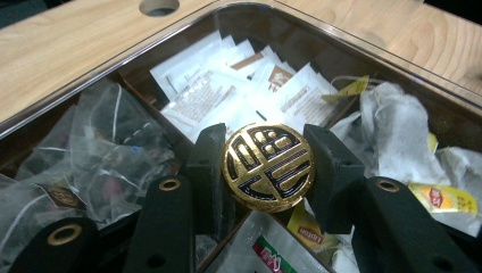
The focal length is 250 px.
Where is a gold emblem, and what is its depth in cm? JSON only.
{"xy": [268, 162], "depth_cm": 9.0}
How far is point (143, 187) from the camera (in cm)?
13.3
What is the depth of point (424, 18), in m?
0.305
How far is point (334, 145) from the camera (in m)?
0.087
